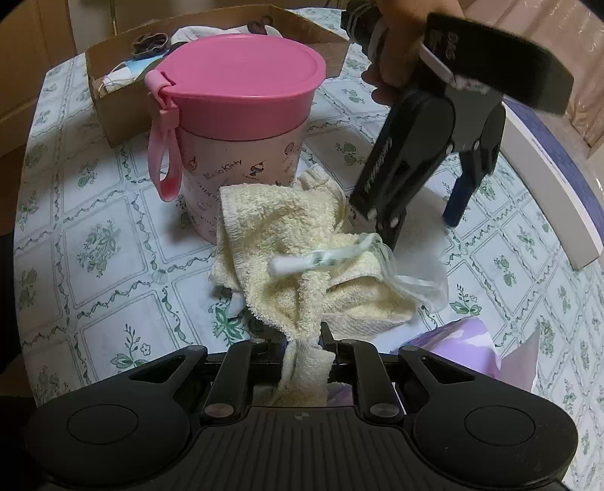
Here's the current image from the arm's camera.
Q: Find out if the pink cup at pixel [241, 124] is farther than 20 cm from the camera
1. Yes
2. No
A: 2. No
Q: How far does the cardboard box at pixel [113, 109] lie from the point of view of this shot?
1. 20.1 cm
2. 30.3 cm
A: 1. 20.1 cm
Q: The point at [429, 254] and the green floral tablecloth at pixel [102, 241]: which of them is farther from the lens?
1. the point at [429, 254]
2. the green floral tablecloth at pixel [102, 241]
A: 1. the point at [429, 254]
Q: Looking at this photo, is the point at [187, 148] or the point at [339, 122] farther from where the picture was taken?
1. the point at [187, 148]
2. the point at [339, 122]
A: 2. the point at [339, 122]
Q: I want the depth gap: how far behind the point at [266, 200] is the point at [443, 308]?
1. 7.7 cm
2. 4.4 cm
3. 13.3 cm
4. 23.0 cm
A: 1. 7.7 cm
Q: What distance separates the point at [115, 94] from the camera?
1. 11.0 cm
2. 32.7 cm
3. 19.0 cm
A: 3. 19.0 cm
